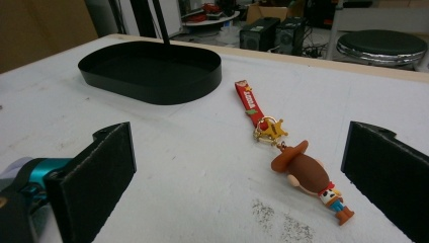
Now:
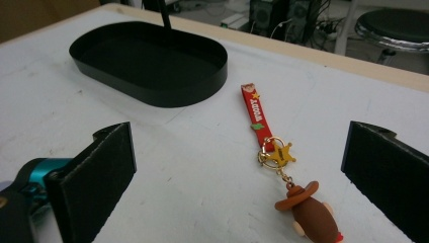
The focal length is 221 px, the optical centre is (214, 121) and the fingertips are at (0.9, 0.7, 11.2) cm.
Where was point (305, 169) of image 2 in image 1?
[296, 139]
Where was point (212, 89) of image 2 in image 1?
[209, 88]
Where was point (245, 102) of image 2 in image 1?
[239, 95]
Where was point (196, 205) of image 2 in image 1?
[200, 175]
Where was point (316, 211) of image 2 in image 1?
[307, 163]
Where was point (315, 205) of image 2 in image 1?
[306, 158]
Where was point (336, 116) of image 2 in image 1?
[321, 101]
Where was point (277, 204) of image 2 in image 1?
[272, 162]
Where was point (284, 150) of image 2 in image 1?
[277, 125]
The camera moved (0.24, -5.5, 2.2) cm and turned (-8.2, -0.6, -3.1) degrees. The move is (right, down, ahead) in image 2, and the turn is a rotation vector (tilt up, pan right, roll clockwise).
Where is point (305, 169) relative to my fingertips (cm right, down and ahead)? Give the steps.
Match in image 1: (296, 139)
Lens distortion: small
Corrected for the turn = (296, 139) rotated by (8.2, 0.6, 3.1) degrees = (298, 112)
Shift in y = 112 - 169 = -57 px
Pixels from centre = 112 - 121 = -9 px
Depth = (focal length * move down - pixels from centre * move ahead) / shift = (221 * (-5.5) - (-9) * 2.2) / (-57) = (-1215.5 - (-19.8)) / (-57) = -1195.7 / (-57) = 21.0 cm
Right of the camera = (x - centre x) * depth / focal length = (305 - 214) * 21.0 / 221 = 8.6 cm
Down from the camera = (y - centre y) * depth / focal length = (169 - 121) * 21.0 / 221 = 4.6 cm
From the fingertips = (right, down, depth) - fingertips = (8.6, 4.6, 21.0) - (0.9, 0.7, 11.2) = (7.7, 3.9, 9.8) cm
Would closing now pinch that exact spot? no
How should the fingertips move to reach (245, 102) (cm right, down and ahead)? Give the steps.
Match in image 1: (239, 95)
Lens distortion: small
Corrected for the turn = (239, 95) rotated by (8.2, 0.6, 3.1) degrees = (244, 64)
Shift in y = 64 - 102 = -38 px
Pixels from centre = 64 - 121 = -57 px
Depth = (focal length * move down - pixels from centre * move ahead) / shift = (221 * (-5.5) - (-57) * 2.2) / (-38) = (-1215.5 - (-125.4)) / (-38) = -1090.1 / (-38) = 28.7 cm
Right of the camera = (x - centre x) * depth / focal length = (245 - 214) * 28.7 / 221 = 4.0 cm
Down from the camera = (y - centre y) * depth / focal length = (102 - 121) * 28.7 / 221 = -2.5 cm
From the fingertips = (right, down, depth) - fingertips = (4.0, -2.5, 28.7) - (0.9, 0.7, 11.2) = (3.1, -3.2, 17.5) cm
Would closing now pinch that exact spot? no
